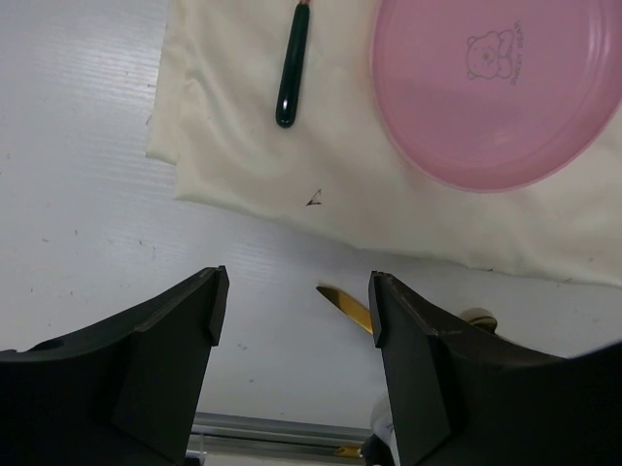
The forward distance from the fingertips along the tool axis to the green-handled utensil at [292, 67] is 18.5cm.
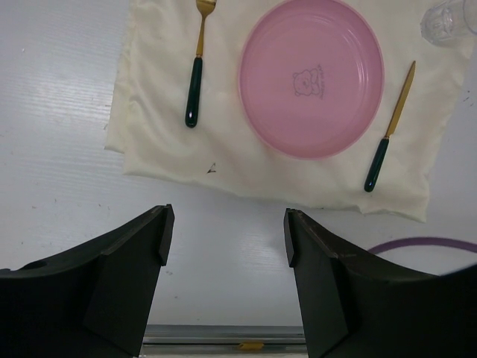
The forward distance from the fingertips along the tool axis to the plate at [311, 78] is 27.1cm.
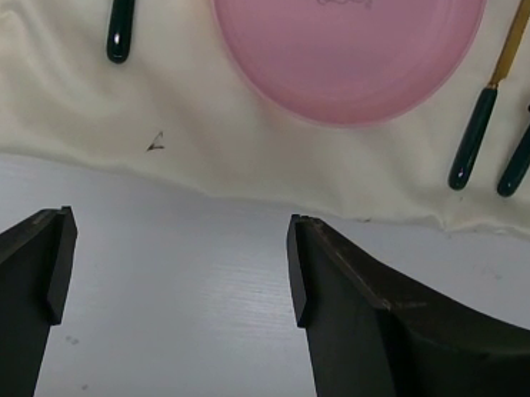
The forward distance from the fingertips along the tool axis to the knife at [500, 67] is 24.6cm.
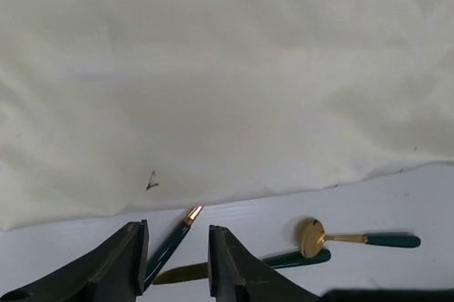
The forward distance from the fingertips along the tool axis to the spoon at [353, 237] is 13.3cm.
